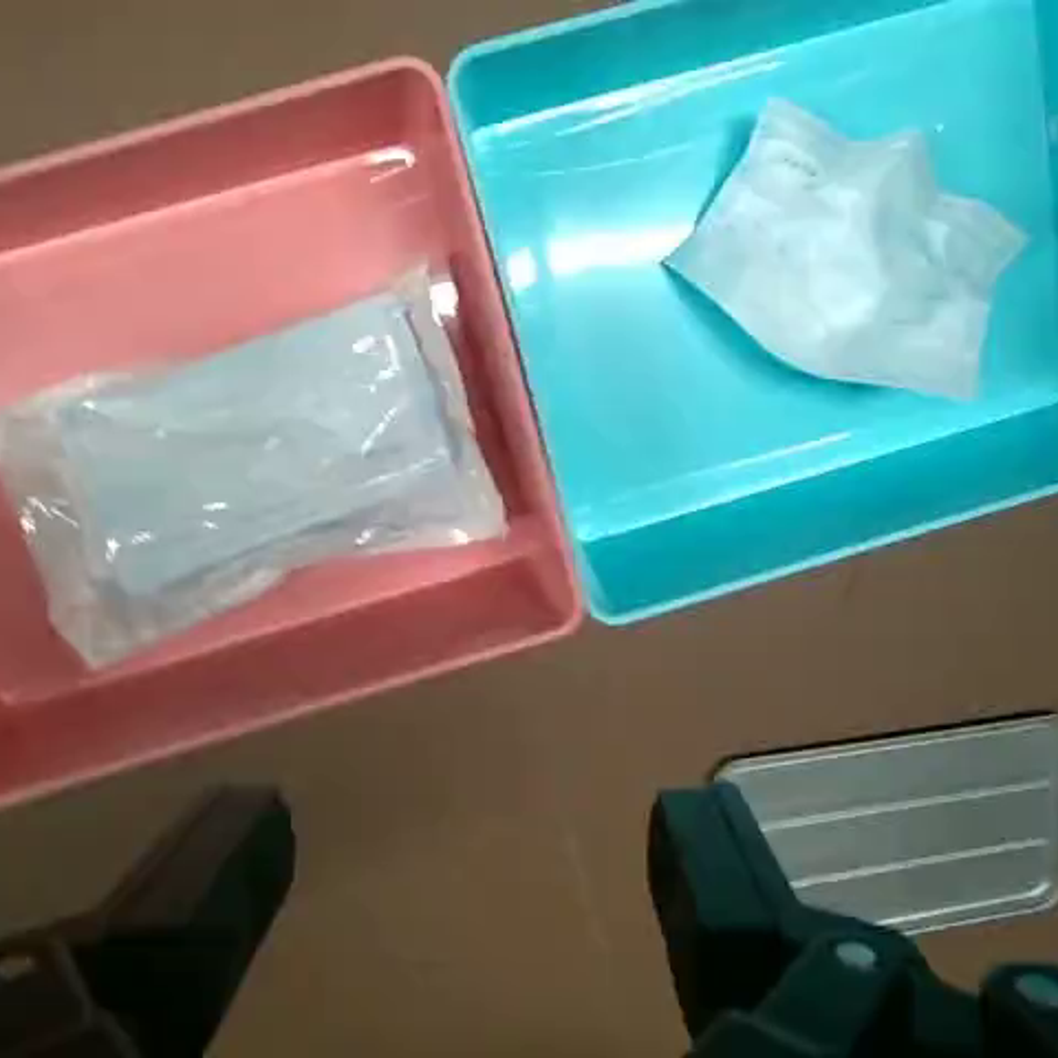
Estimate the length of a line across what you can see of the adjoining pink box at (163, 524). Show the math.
Physical size ≈ 24.2 cm
Edge pixels: (60, 154), (223, 738)
Size in the image = sqrt((223 - 60)^2 + (738 - 154)^2) = 606 px
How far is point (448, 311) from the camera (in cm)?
43.1
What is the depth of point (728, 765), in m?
0.52
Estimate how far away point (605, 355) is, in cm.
45.0
